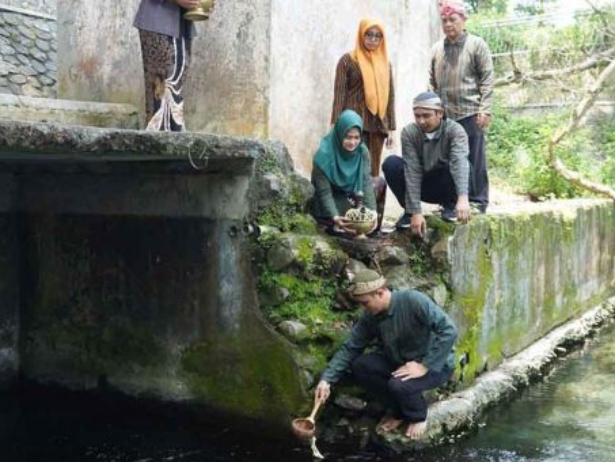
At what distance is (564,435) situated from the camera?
6.18 m

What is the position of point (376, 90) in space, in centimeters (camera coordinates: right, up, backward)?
(63, 128, -697)

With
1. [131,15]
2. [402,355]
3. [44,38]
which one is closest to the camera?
[402,355]

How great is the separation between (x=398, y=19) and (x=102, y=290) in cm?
451

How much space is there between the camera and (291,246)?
5799mm

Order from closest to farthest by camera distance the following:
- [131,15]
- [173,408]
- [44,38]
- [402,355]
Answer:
[402,355], [173,408], [131,15], [44,38]

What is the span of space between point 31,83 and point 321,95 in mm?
8403

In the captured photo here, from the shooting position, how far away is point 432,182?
22.0 feet

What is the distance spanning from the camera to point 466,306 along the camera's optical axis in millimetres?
6735

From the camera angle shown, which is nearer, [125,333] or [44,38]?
[125,333]

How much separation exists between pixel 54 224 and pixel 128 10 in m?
2.23

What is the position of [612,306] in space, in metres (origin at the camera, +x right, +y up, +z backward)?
(4.64, -1.15, -11.54)

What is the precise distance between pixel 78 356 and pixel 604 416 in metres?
4.71

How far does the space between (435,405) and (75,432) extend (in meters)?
2.79

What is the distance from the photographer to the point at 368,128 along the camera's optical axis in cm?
709

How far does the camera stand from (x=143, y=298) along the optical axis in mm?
6662

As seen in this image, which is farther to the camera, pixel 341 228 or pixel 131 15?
pixel 131 15

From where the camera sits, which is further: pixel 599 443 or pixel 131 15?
pixel 131 15

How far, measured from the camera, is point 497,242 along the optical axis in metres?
7.37

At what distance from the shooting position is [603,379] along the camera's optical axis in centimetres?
794

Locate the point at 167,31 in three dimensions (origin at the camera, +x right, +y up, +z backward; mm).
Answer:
(-1133, 1615, -6264)

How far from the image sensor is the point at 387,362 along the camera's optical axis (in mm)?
5366

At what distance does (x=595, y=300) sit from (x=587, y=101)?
380 centimetres
